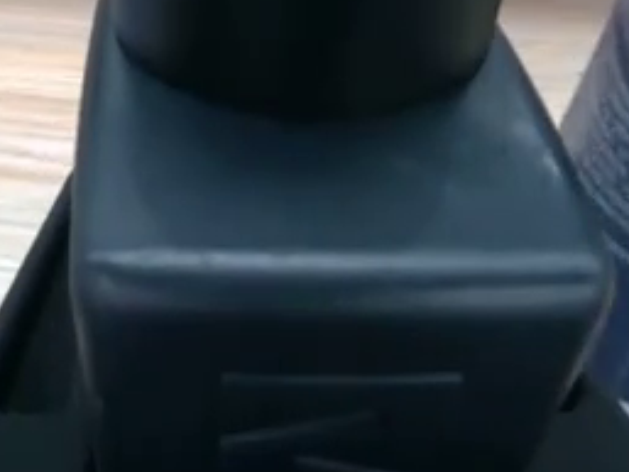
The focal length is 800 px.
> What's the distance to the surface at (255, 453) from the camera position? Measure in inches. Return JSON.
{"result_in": 2.6}
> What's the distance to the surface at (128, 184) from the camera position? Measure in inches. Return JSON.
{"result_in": 2.3}
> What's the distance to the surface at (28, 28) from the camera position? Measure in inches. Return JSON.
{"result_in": 13.8}
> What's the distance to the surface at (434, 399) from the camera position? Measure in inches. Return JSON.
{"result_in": 2.5}
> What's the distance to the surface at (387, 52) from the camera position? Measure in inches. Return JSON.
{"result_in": 2.5}
